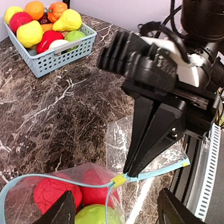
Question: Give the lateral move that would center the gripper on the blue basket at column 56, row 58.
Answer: left by 15.5 cm

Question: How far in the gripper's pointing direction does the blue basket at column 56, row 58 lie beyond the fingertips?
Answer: 35.4 cm

